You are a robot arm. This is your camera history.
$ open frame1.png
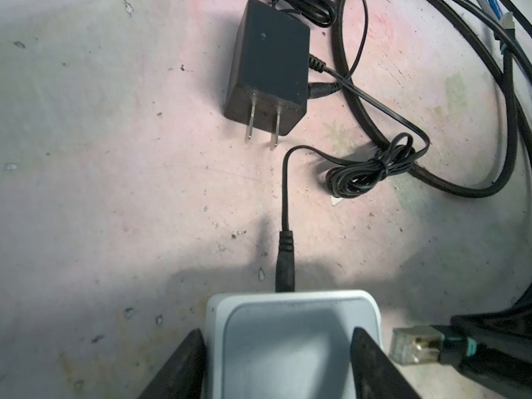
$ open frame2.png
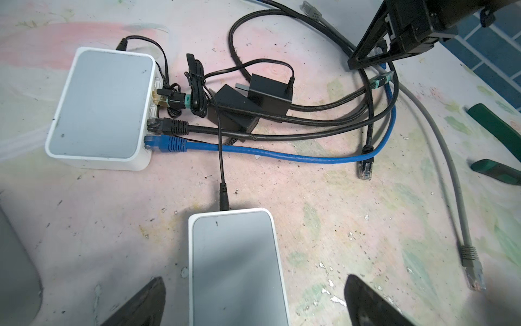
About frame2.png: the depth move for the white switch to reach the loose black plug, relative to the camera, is farther
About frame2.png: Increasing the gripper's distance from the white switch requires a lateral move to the right.
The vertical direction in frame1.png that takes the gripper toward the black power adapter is up.
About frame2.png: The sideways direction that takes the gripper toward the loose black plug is right.
